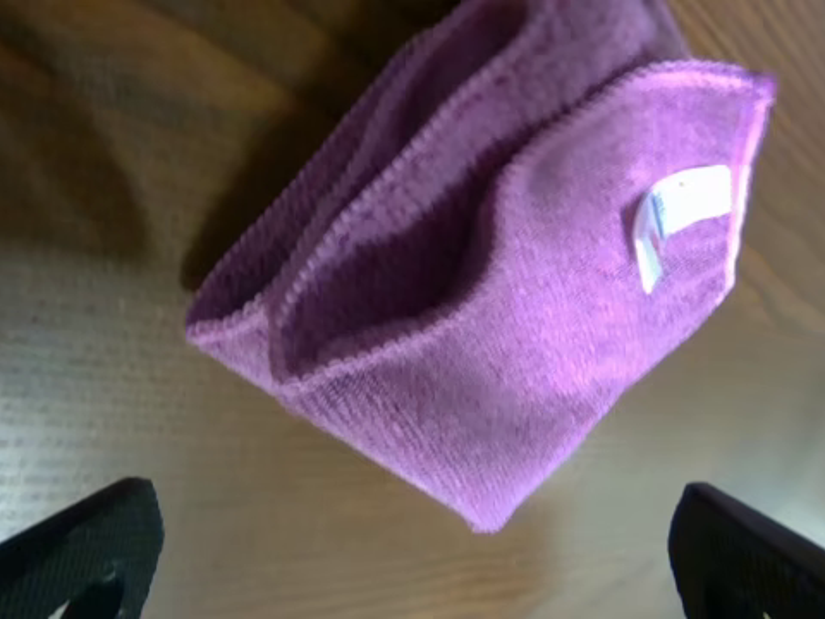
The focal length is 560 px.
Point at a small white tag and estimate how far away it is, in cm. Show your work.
Position in the image: (690, 198)
Edges: (635, 255), (725, 165)
Apparent size = √((725 − 635)² + (255 − 165)²) = 127 px
Real size ≈ 3.2 cm
Depth = focal length × real size / apparent size = 560 × 3.2 / 127 = 14.1 cm
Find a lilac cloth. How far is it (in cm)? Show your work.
Position in the image: (427, 303)
Edges: (338, 435), (679, 37)
Apparent size = √((679 − 338)² + (435 − 37)²) = 524 px
Real size ≈ 11.8 cm
Depth = focal length × real size / apparent size = 560 × 11.8 / 524 = 12.6 cm
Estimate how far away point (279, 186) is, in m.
0.132
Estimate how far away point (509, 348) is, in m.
0.146
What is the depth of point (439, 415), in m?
0.142
